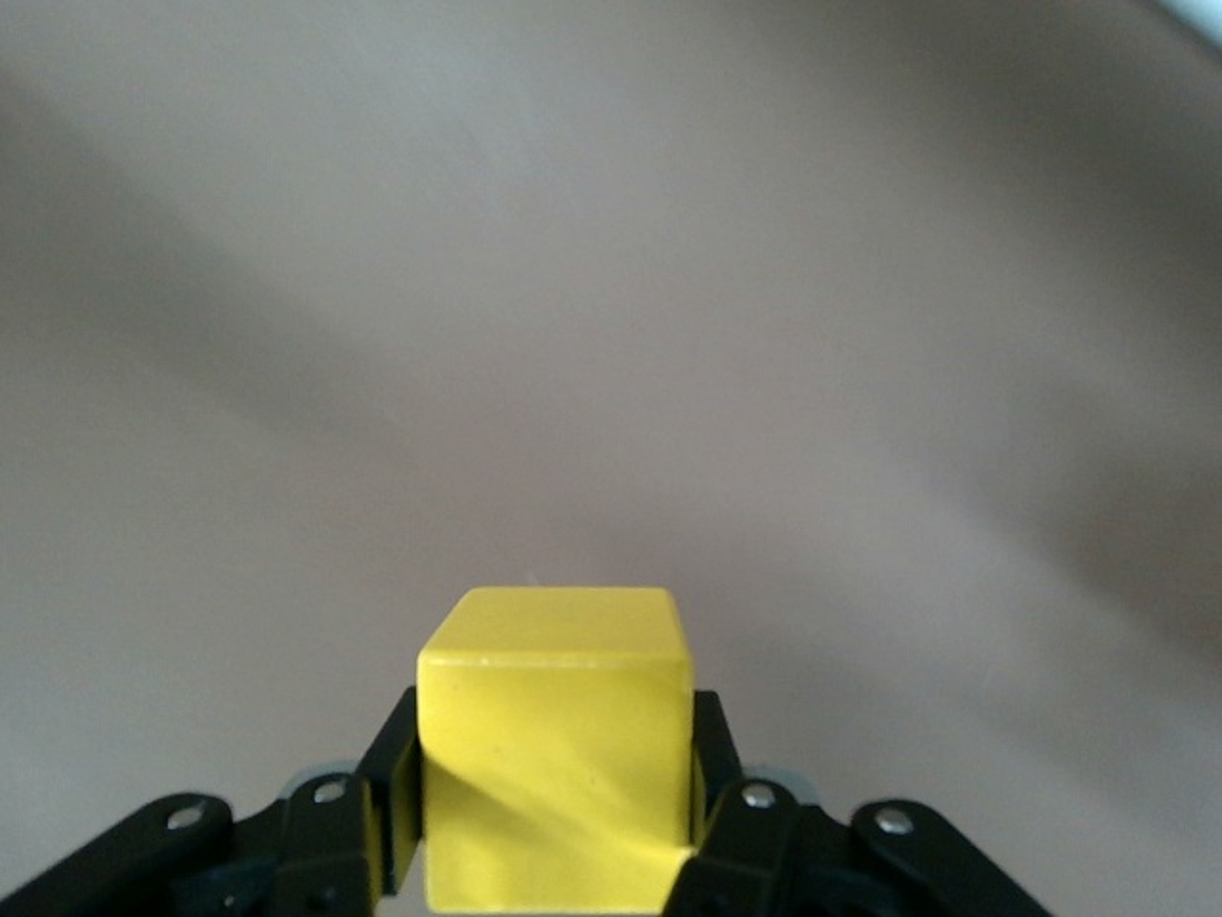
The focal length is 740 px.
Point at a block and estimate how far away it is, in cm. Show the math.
Position in the image: (554, 688)
Edge pixels: (422, 750), (690, 750)
Size in pixels = 690 - 422 = 268 px
Actual size ≈ 4.9 cm
Depth = focal length · actual size / size in pixels = 740 · 4.9 / 268 = 13.5 cm
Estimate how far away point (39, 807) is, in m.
0.497
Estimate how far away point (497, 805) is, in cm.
13.6
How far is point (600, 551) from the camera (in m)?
0.454
